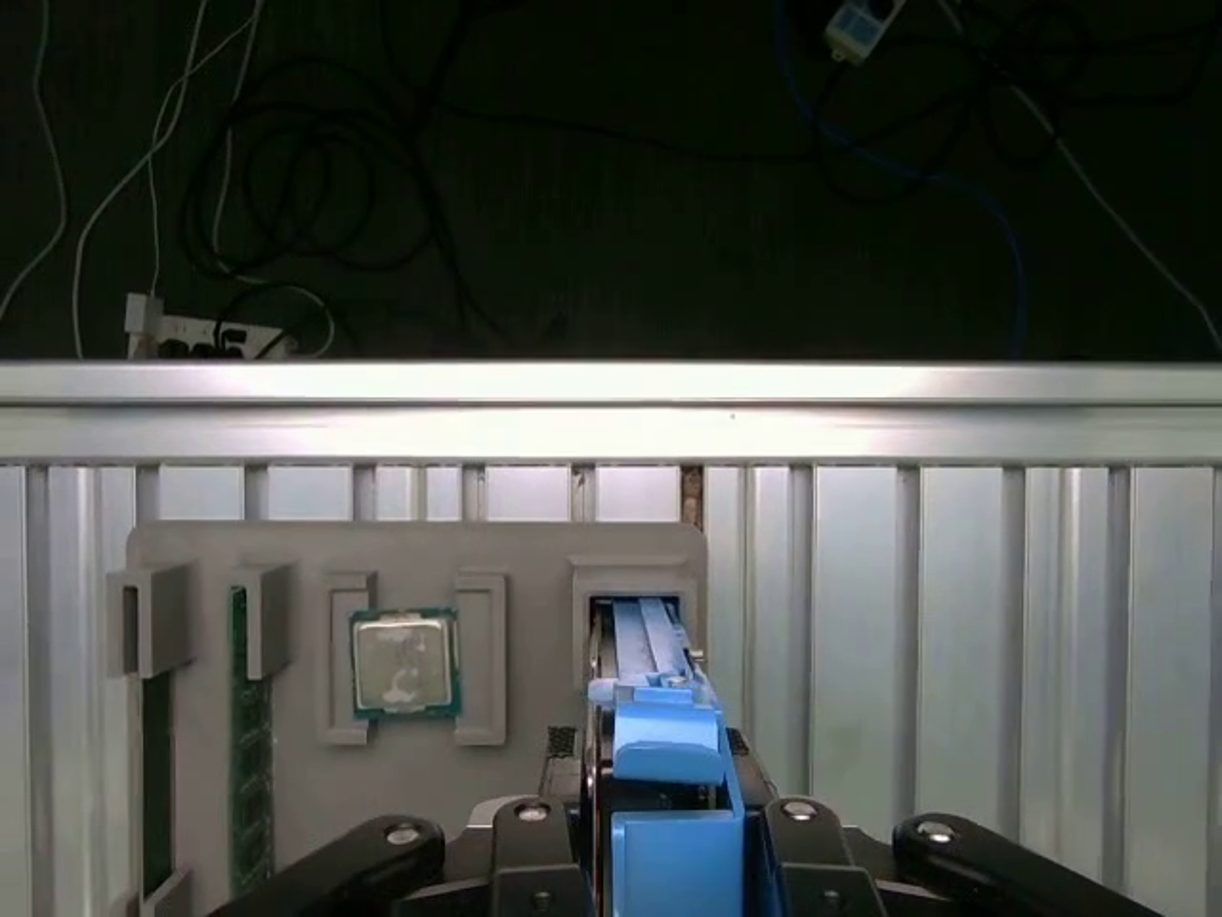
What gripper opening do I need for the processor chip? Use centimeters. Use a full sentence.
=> To grasp the processor chip, the gripper must open about 3.6 cm.
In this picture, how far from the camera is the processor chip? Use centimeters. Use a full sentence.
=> The picture puts the processor chip at a depth of 25.5 cm.
